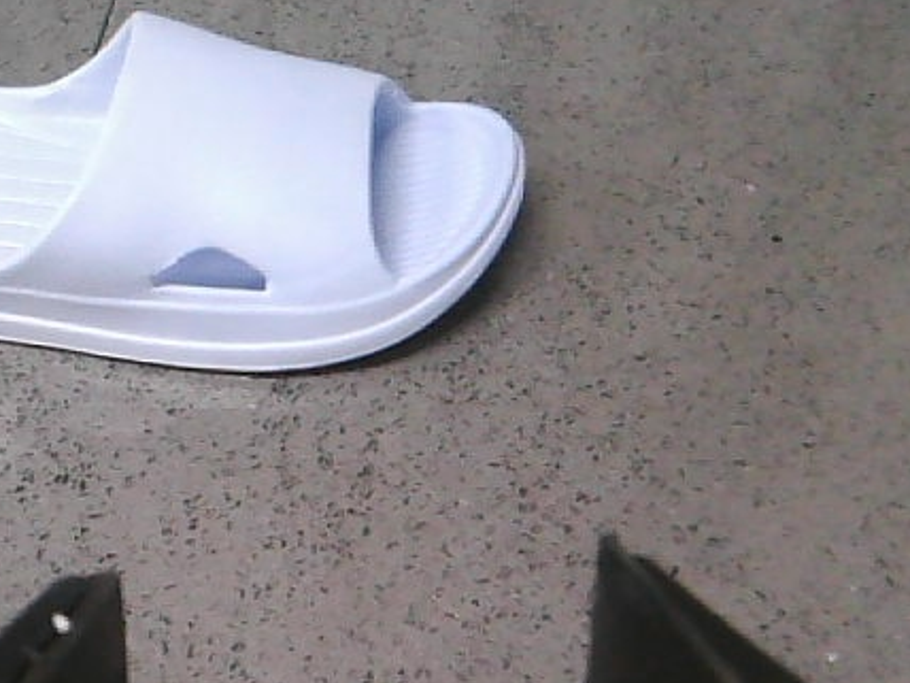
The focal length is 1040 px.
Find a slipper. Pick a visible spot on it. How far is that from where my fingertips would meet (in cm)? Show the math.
Where the fingertips would meet: pixel (360, 645), depth ≈ 11.7 cm
Slipper: pixel (205, 201), depth ≈ 28.0 cm
Forward = object depth - fingertip depth = 28.0 - 11.7 = 16.3 cm
Right of the fingertips ≈ -3.7 cm
Down from the fingertips ≈ -7.4 cm
Distance = sqrt(forward^2 + right^2 + down^2) = sqrt(16.3^2 + (-3.7)^2 + (-7.4)^2) = 18.3 cm
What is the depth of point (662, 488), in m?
0.275
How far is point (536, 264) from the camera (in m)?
0.328
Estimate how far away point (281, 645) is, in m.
0.246
